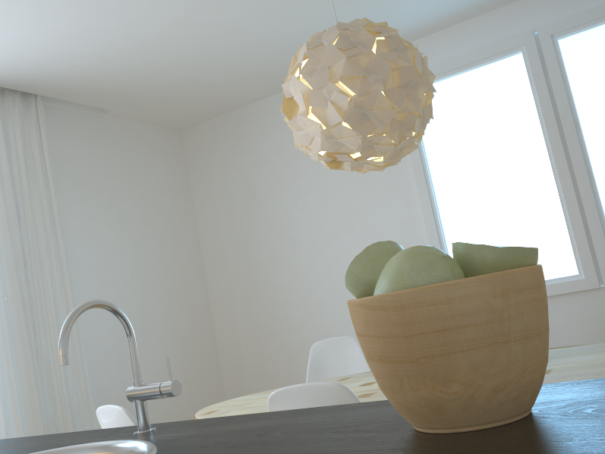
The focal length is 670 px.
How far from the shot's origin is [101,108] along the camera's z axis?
15.1 ft

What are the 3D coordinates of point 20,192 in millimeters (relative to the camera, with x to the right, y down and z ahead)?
(-1666, -204, 3918)

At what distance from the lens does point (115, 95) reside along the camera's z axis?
4420mm

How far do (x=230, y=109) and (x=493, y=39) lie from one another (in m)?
2.03

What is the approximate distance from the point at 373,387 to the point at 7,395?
2.01 metres

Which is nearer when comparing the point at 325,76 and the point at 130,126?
the point at 325,76

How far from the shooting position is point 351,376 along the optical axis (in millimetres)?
3355

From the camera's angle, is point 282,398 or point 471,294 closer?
point 471,294

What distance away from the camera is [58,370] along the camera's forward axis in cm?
386

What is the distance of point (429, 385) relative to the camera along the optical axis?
2.09ft

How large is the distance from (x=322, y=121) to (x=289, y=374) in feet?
9.21

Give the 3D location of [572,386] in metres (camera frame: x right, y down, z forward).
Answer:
(0.31, 0.18, 0.78)

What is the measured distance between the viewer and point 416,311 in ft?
2.07

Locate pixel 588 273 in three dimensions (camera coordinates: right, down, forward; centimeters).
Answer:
(164, 27, 391)

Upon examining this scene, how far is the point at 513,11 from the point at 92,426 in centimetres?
360

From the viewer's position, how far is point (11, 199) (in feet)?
12.6

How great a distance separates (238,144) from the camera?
205 inches

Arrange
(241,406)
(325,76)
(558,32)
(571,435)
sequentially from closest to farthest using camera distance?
(571,435) < (325,76) < (241,406) < (558,32)

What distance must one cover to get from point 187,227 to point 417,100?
10.1ft

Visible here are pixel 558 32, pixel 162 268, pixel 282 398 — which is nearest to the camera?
pixel 282 398

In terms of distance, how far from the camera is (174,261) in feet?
16.6

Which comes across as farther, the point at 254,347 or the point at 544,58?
the point at 254,347

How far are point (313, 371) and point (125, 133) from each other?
7.57ft
